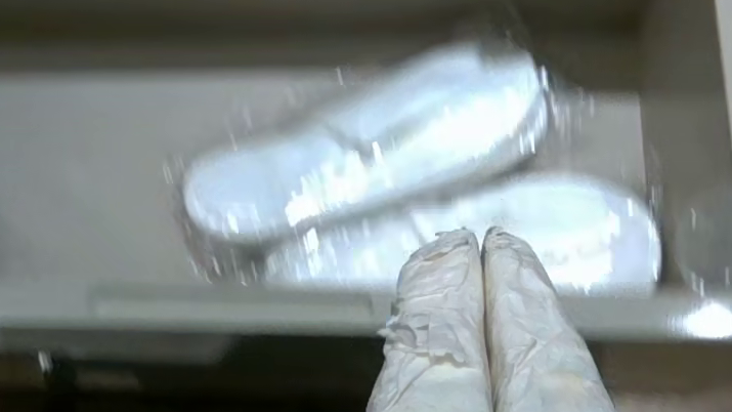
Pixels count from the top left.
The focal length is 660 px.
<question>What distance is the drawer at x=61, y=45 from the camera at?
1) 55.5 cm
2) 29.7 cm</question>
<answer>1</answer>
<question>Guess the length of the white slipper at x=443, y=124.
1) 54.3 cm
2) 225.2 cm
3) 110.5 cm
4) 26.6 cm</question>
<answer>4</answer>
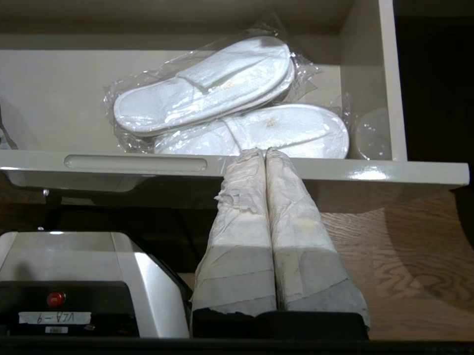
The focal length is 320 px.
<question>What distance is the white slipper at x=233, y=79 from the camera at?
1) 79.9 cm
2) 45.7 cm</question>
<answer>2</answer>
